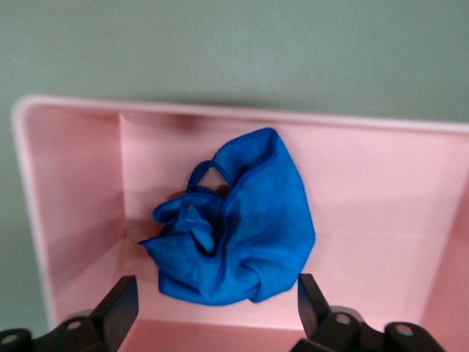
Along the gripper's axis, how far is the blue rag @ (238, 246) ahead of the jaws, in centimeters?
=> 6.4 cm
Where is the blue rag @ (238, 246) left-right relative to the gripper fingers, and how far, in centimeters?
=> right by 1.3 cm
